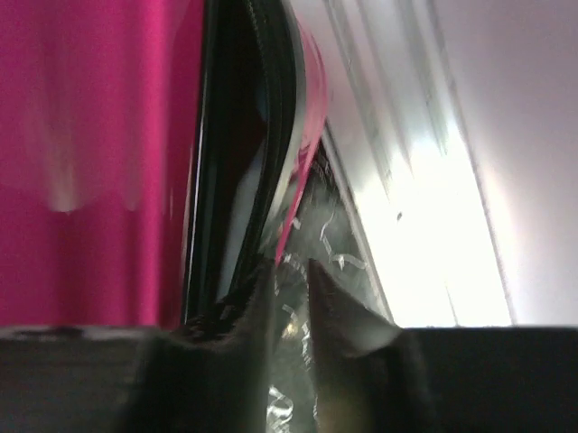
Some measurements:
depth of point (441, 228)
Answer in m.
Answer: Close to 0.238 m.
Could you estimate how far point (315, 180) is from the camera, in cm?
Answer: 23.2 cm or so.
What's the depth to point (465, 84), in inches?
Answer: 8.1 in or so.
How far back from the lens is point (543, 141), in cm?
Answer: Somewhere near 20.0 cm.
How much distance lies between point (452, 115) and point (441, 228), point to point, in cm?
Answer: 7.3 cm or so.
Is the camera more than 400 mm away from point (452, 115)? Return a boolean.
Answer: False
